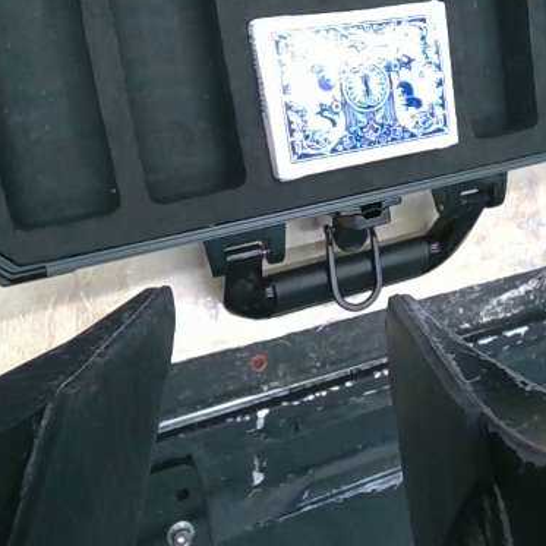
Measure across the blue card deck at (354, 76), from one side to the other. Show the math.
Actual size ≈ 6.5 cm
Edges: (346, 11), (366, 161)
Size in pixels = sqrt((366 - 346)^2 + (161 - 11)^2) = 151 px
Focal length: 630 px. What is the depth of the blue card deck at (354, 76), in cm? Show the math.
Distance from the camera = focal length * actual size / size in pixels = 630 * 6.5 / 151 = 27.1 cm
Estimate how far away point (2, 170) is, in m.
0.239
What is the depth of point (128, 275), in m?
0.305
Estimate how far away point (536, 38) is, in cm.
31.7
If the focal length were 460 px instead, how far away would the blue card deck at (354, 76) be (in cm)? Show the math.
Distance from the camera = focal length * actual size / size in pixels = 460 * 6.5 / 151 = 19.8 cm
